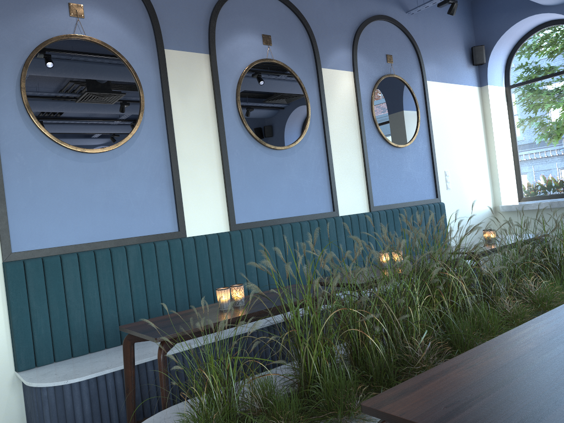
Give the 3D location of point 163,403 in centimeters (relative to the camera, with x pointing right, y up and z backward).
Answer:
(-54, -88, -223)

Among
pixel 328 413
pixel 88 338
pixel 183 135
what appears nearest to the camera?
pixel 328 413

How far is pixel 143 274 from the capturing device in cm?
362

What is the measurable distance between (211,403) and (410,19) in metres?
5.51

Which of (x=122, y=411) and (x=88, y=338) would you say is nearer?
(x=122, y=411)

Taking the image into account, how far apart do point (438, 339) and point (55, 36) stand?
3.15m

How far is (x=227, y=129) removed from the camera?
14.0 ft

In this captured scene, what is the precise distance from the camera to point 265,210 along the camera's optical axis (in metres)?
4.44

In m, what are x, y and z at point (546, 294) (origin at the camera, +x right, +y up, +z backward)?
(1.53, -0.48, -2.83)

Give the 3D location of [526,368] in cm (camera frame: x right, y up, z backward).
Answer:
(67, -43, -134)

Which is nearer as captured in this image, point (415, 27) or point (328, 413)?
point (328, 413)

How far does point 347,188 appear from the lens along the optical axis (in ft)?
16.8

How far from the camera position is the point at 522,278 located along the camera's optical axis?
10.0ft

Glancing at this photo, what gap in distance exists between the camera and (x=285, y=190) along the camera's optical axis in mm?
4598

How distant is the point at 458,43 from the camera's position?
6.62m

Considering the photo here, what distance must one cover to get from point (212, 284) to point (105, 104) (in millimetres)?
1611

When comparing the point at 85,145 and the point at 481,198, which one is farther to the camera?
the point at 481,198

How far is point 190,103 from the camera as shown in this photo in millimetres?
4048

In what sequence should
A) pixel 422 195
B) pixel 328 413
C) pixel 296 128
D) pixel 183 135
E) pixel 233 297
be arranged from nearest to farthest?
pixel 328 413 → pixel 233 297 → pixel 183 135 → pixel 296 128 → pixel 422 195

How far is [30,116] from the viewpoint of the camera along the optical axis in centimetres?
328

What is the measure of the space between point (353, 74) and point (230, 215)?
2234 mm

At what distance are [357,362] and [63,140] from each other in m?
2.54

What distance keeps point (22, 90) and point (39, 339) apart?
5.40 feet
